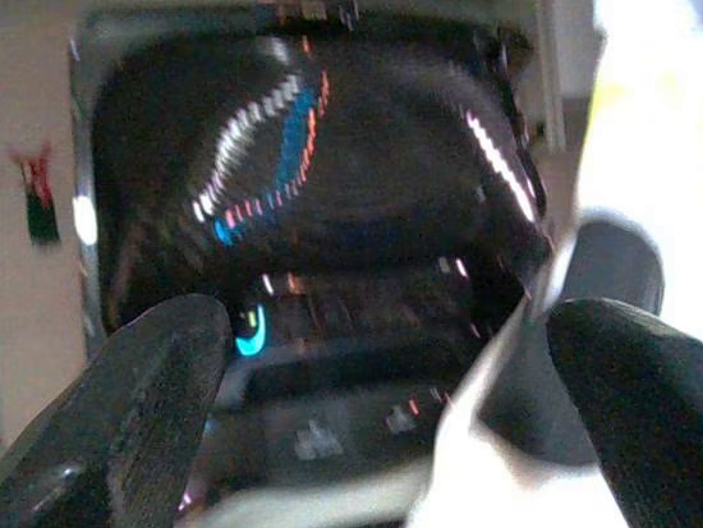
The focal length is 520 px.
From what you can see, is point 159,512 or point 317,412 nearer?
point 159,512

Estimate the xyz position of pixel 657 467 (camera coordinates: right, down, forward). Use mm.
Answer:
(43, 28, 72)

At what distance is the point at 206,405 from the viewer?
3.59 inches

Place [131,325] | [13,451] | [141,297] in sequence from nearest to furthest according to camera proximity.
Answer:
[13,451] → [131,325] → [141,297]

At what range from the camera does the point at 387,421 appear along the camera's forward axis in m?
0.50

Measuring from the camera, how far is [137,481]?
0.213 ft

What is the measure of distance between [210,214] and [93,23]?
0.765 feet

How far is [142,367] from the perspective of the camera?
2.76 inches

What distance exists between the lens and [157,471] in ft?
0.23

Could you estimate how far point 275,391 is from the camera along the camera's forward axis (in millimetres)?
475

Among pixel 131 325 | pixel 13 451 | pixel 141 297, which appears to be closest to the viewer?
pixel 13 451

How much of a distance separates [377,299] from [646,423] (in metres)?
0.45

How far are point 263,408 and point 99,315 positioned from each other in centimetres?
16.8

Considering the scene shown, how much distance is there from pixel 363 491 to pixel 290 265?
9.37 inches

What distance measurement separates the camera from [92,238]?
47.2cm

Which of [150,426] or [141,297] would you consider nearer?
[150,426]

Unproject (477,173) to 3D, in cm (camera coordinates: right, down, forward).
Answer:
(13.6, -9.7, 55.9)

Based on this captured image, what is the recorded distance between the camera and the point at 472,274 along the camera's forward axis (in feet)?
1.85

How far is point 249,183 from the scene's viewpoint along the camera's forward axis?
0.51 meters

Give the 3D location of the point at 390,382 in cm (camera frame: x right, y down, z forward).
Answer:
(3.8, 11.6, 50.3)

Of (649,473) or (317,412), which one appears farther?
(317,412)

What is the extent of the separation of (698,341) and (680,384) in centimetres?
1.2

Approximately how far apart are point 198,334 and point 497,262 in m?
0.52
